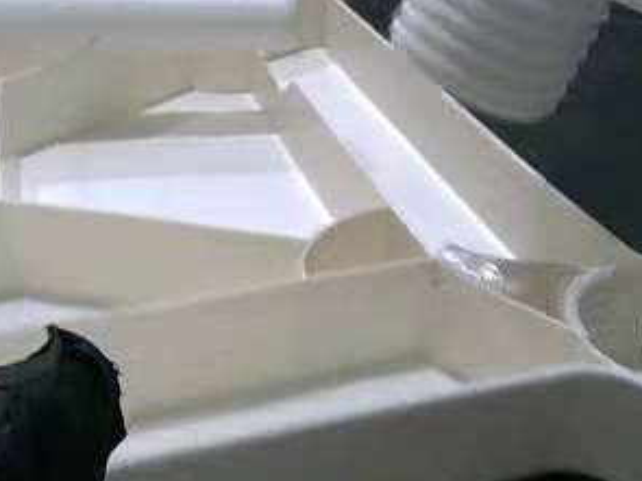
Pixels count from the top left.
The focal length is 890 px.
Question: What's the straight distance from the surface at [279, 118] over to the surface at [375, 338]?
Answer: It comes to 15.8 centimeters.

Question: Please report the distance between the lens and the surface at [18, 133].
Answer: It's about 33.2 centimeters away.

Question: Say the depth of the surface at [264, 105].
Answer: Its depth is about 37.4 centimeters.

